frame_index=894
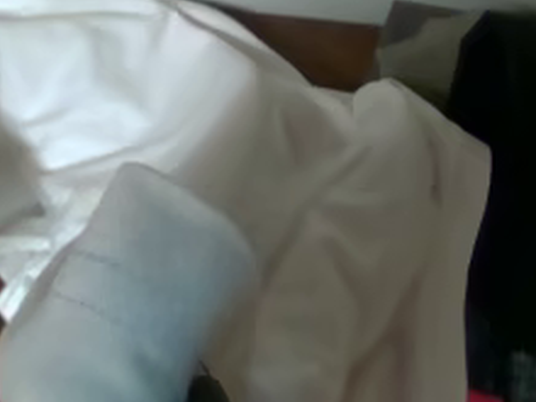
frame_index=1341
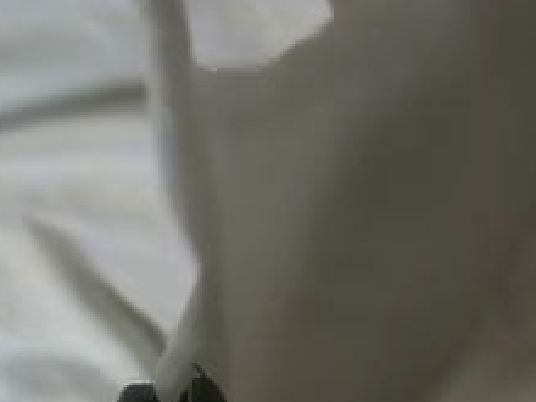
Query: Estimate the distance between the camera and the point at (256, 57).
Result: 10 in.
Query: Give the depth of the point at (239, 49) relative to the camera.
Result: 10 in.
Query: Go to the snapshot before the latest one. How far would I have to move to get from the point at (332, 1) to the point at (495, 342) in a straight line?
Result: 10 in.
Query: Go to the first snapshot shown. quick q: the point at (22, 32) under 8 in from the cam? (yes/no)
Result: No.
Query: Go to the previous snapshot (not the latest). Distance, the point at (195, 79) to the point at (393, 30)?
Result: 5 in.
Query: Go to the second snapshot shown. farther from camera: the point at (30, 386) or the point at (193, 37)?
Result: The point at (30, 386).
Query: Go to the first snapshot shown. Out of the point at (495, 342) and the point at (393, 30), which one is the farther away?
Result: The point at (393, 30).
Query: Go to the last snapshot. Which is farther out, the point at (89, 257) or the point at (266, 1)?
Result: The point at (89, 257).
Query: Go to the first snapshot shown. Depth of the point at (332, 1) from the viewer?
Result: 19 in.
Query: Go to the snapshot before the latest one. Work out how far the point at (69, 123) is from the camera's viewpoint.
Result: 18 in.
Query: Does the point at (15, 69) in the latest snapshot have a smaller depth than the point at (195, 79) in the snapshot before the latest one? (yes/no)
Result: Yes.
